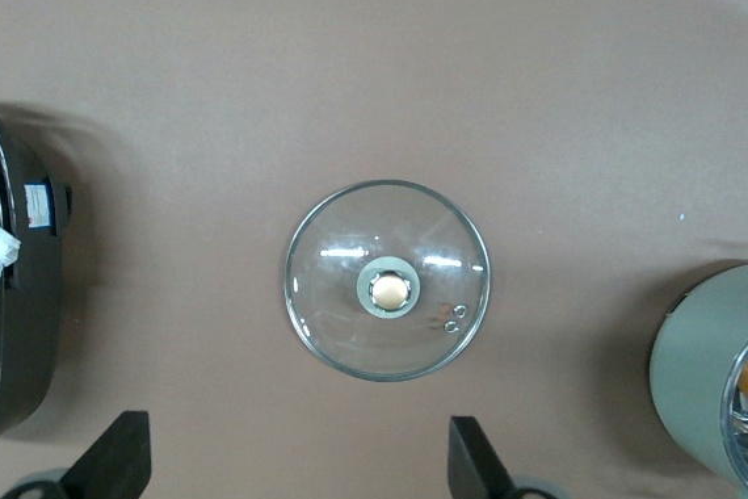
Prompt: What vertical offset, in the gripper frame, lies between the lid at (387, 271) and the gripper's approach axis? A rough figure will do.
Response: Up: 7 mm.

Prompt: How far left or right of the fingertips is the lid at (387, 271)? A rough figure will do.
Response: Right: 70 mm.

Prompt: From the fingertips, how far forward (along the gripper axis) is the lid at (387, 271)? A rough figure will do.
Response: 389 mm.

